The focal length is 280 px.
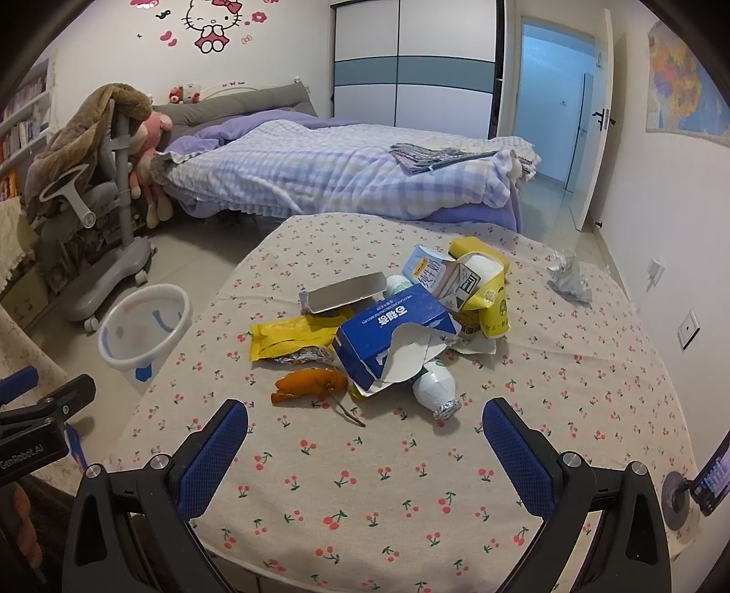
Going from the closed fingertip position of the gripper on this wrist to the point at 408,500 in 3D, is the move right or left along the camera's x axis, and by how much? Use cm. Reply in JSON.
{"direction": "right", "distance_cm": 3.0}

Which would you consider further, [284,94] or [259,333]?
[284,94]

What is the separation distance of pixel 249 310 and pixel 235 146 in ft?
3.73

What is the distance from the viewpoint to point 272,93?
62.32 inches

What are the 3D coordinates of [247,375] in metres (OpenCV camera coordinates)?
(-0.123, 0.055, 0.268)

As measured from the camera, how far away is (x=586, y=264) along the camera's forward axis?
19.17 inches

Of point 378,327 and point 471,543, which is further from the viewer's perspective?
point 378,327

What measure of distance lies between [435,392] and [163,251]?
1.49m

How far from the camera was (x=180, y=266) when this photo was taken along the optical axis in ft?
3.34

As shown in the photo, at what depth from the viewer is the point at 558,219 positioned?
5.629 feet

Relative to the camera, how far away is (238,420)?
3.76 inches

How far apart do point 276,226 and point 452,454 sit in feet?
3.69

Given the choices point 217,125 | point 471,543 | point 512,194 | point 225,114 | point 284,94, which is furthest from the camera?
point 284,94

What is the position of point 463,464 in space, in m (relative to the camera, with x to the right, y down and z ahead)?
(0.080, 0.119, 0.204)

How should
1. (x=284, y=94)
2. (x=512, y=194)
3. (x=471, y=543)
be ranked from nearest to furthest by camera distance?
(x=471, y=543) → (x=512, y=194) → (x=284, y=94)

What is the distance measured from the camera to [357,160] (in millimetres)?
612

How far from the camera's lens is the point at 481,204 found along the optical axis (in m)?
0.49

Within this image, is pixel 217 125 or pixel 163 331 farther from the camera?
pixel 217 125

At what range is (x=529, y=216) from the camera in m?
1.61

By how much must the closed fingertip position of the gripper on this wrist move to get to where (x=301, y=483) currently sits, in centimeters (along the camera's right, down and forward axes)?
(-5.2, 9.0, 6.0)

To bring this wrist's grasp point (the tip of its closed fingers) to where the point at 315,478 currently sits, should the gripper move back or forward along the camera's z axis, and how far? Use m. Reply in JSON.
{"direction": "forward", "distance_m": 0.065}

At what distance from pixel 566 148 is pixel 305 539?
443.4cm

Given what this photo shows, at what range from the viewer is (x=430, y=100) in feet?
5.94

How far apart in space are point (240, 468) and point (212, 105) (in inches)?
83.22

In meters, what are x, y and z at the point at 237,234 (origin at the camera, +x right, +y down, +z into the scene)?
(-0.626, -0.420, 1.213)

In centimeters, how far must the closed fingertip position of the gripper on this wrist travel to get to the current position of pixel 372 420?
12.0

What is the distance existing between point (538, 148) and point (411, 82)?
2241 millimetres
